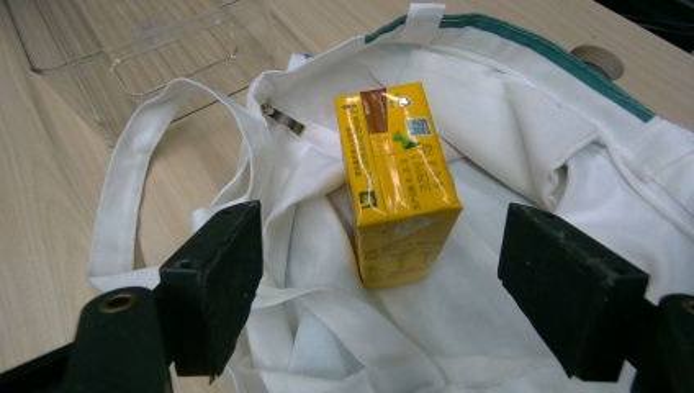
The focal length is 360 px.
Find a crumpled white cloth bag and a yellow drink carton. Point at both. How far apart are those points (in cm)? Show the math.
Crumpled white cloth bag: at (524, 164), depth: about 23.2 cm
Yellow drink carton: at (398, 190), depth: about 13.5 cm
Gap in the image plane: about 9.8 cm
Depth gap = 23.2 - 13.5 = 9.7 cm
Total distance = sqrt(gap in the image plane^2 + depth gap^2) = sqrt(9.8^2 + 9.7^2) = 13.8 cm
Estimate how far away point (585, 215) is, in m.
0.20
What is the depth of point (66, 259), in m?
0.23
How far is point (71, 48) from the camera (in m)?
0.33
